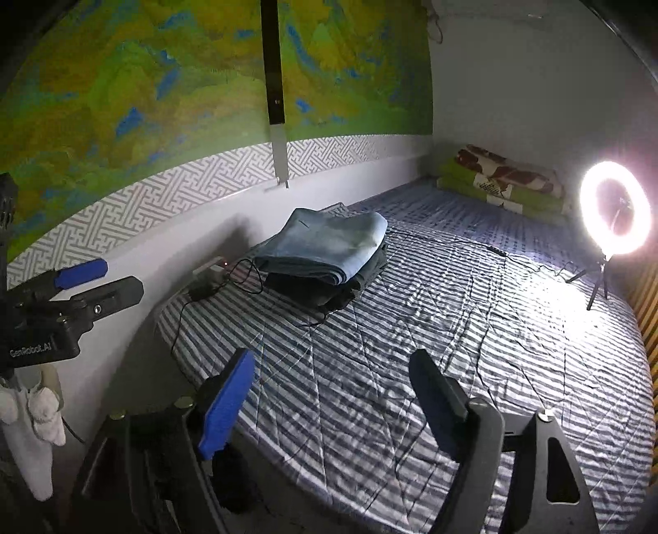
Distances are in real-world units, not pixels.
distance from point (527, 328) to point (431, 162): 1799 mm.
point (533, 200) z-depth: 1078 mm.
direct distance point (116, 251)–point (262, 162): 523 mm.
point (533, 200) ↔ point (153, 101) distance: 1794 mm.
sensor-to-point (527, 328) distance: 462 mm.
depth to point (153, 101): 393 mm.
front-most of point (196, 150), point (262, 162): Point (196, 150).
